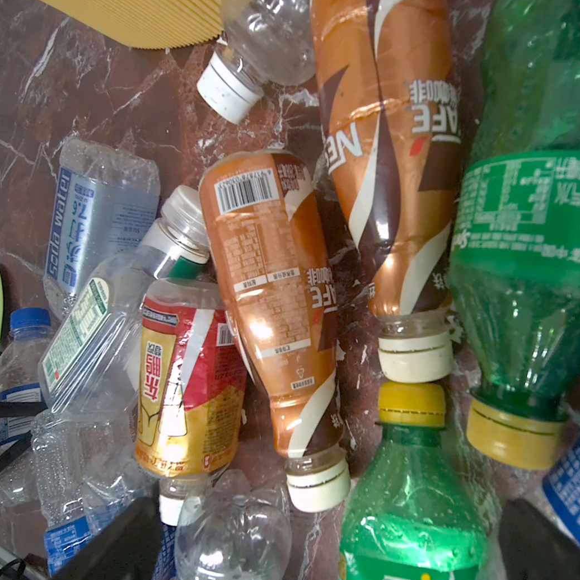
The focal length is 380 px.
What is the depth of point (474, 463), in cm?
17.4
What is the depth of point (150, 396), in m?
0.21
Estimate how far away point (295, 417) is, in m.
0.18
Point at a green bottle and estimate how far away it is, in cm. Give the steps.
Pixel: (412, 545)
Edges: (348, 506), (475, 511)
Size in pixels = √((475 − 348)² + (511 − 506)²) = 127 px
Physical size ≈ 5.1 cm
Distance from the camera = focal length × physical size / size in pixels = 380 × 5.1 / 127 = 15.3 cm
